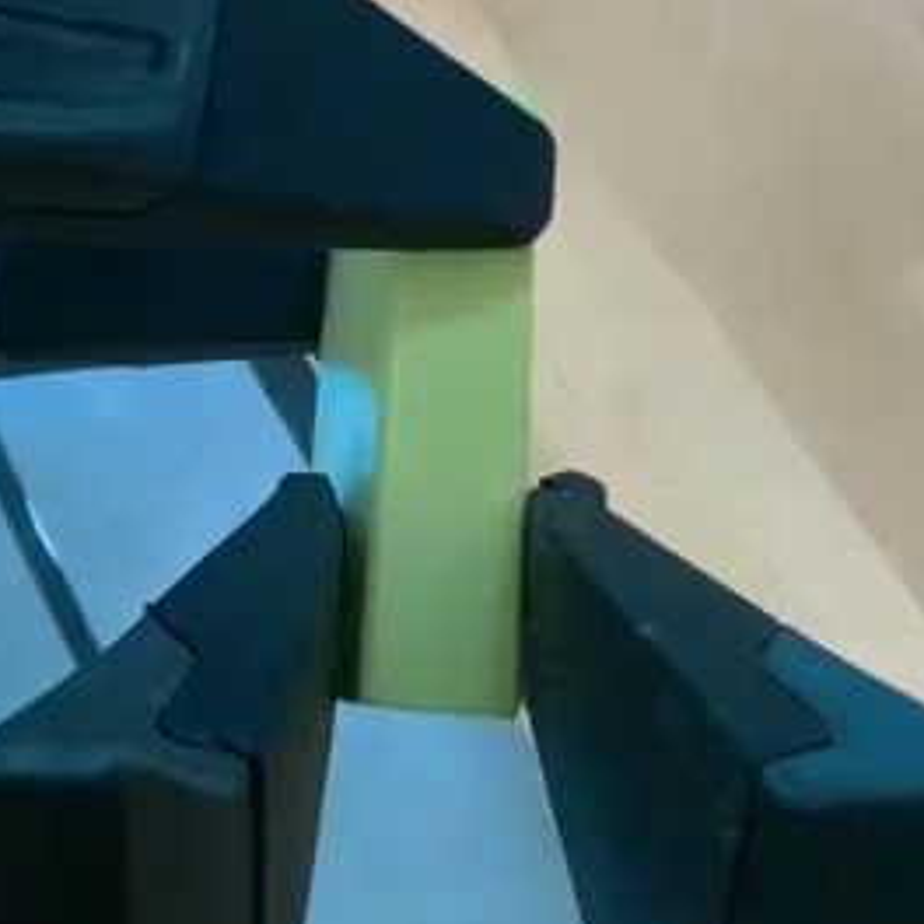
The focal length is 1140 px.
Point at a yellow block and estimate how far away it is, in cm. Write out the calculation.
Location: (428, 323)
Opposite edges: (414, 710), (427, 255)
Size in pixels = sqrt((427 - 414)^2 + (710 - 255)^2) = 455 px
Actual size: about 4.1 cm
Distance from the camera = focal length * actual size / size in pixels = 1140 * 4.1 / 455 = 10.3 cm
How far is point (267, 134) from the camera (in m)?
0.096
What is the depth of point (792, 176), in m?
0.334
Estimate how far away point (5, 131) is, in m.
0.087
